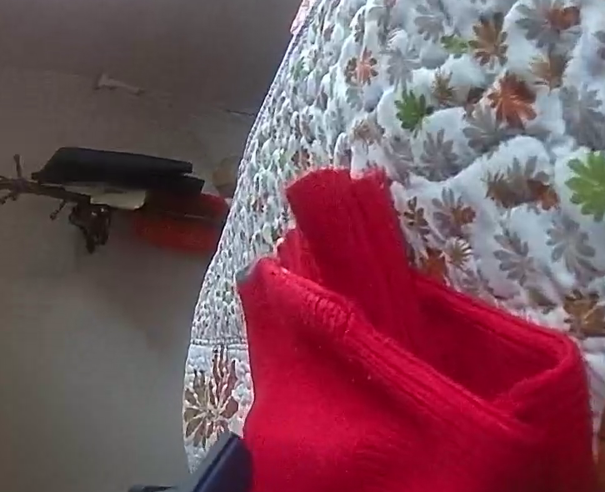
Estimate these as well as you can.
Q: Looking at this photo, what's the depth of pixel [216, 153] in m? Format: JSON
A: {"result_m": 2.86}
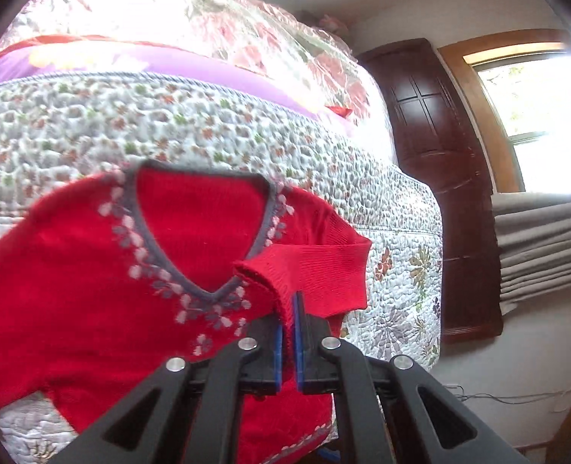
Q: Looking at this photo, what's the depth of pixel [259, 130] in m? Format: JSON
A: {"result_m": 0.26}
